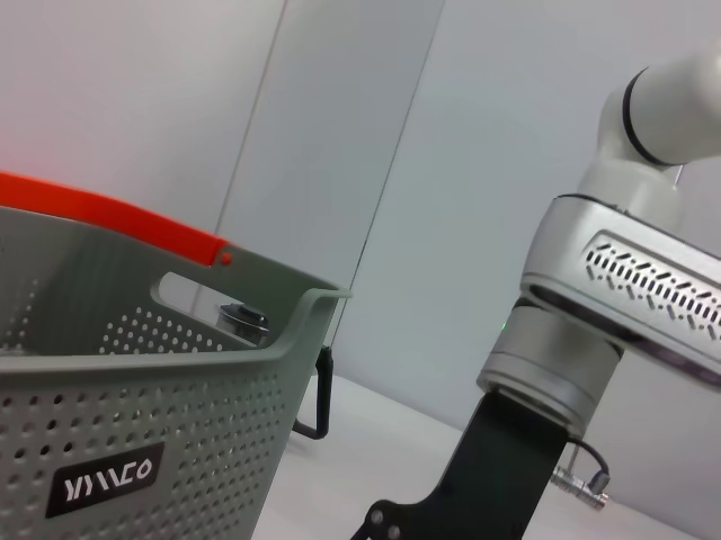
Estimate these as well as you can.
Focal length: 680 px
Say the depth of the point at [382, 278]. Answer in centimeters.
104.6 centimetres
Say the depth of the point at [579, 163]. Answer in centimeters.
93.7 centimetres
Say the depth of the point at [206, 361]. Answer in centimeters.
30.9 centimetres
